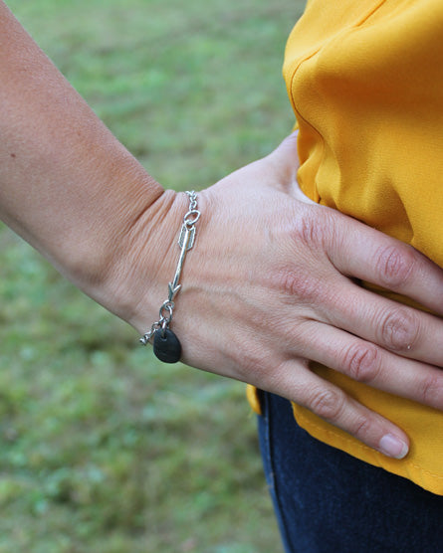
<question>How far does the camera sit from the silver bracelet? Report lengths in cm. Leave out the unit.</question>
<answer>40.5</answer>
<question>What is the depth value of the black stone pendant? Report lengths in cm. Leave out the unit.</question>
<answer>41.0</answer>
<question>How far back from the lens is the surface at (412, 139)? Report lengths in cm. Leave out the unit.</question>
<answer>34.9</answer>
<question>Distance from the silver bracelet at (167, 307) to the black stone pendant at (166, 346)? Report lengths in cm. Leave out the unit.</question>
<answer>1.8</answer>
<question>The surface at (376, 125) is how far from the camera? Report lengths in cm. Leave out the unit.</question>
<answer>35.6</answer>
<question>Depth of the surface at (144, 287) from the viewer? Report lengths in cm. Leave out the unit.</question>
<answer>40.6</answer>
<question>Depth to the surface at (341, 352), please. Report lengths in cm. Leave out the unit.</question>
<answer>38.3</answer>
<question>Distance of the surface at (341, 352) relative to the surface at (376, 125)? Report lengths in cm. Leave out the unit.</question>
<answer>9.0</answer>
